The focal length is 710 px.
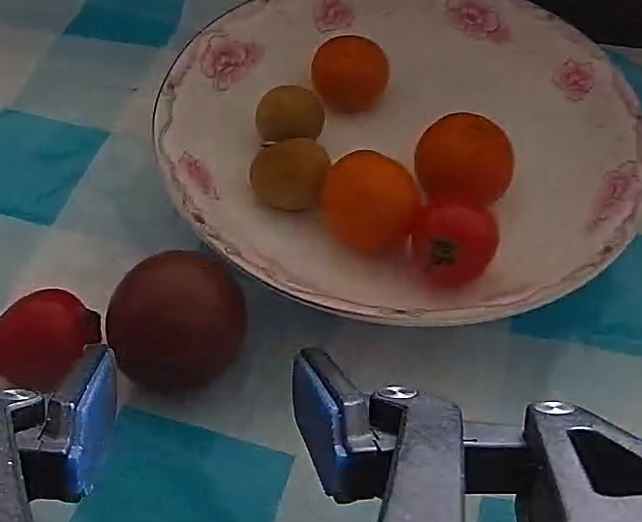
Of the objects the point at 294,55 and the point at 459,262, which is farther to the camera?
the point at 294,55

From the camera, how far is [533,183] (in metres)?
0.258

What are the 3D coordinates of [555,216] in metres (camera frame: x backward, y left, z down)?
(-0.245, -0.083, -0.014)

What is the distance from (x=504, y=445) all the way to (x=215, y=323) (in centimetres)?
11.6

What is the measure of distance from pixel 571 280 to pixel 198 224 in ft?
0.369

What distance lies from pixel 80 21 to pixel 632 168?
10.32 inches

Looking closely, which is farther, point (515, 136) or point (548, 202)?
point (515, 136)

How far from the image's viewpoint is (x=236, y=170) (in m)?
0.258

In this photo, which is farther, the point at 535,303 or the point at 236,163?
the point at 236,163

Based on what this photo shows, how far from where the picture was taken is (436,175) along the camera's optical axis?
0.238 metres

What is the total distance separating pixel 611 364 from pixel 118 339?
0.156m

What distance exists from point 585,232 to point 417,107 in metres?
0.090

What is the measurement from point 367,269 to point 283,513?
8.3 cm

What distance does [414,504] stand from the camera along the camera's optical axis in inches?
2.90

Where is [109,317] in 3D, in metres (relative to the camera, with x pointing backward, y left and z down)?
(-0.202, 0.061, 0.017)

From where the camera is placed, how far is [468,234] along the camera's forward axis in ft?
0.702

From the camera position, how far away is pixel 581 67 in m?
0.272

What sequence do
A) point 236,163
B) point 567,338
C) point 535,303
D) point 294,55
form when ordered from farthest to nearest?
point 294,55 > point 236,163 > point 567,338 > point 535,303

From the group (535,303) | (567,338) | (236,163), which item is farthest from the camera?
(236,163)

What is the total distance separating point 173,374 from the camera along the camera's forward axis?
198 millimetres

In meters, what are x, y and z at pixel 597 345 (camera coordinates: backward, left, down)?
(-0.227, -0.093, 0.029)

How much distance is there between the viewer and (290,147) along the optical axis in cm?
24.2

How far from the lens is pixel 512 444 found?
0.097 metres
